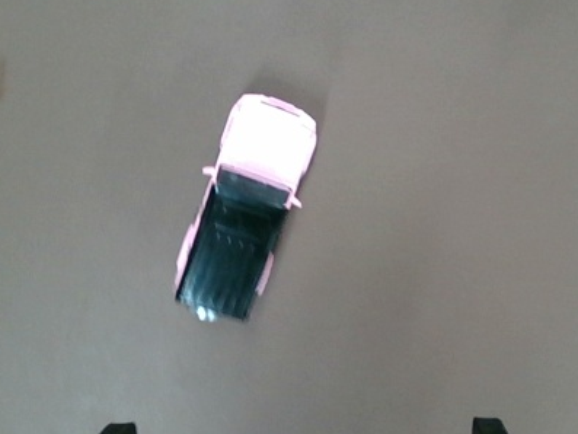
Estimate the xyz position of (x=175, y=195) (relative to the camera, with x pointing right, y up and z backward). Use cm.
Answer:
(-6.9, 1.3, -35.4)

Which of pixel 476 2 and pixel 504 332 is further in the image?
pixel 504 332

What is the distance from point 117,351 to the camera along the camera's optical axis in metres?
0.38

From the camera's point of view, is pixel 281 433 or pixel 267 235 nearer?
pixel 267 235

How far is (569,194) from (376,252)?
137 mm

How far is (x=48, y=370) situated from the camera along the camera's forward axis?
1.242 ft

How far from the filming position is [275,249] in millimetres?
364

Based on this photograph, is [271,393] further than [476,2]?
Yes

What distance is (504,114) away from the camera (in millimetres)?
348

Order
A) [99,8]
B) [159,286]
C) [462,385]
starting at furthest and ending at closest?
[462,385] → [159,286] → [99,8]

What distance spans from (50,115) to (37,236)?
0.07 meters

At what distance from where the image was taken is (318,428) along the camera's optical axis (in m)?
0.40

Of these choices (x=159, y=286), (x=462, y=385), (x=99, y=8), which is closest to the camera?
(x=99, y=8)

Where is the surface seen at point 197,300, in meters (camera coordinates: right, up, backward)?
(-0.052, -0.048, -0.332)

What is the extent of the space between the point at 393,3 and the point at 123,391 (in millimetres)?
301

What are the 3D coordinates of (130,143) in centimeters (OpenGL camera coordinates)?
(-9.3, 4.4, -34.5)

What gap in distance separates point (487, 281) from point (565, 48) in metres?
0.16

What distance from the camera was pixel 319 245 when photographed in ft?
1.20

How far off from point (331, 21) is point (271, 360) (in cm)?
22.1

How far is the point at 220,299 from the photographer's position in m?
0.33

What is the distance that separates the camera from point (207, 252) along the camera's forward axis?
32.6 centimetres

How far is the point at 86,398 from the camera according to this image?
0.38 meters

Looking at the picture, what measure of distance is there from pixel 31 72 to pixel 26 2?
0.122ft
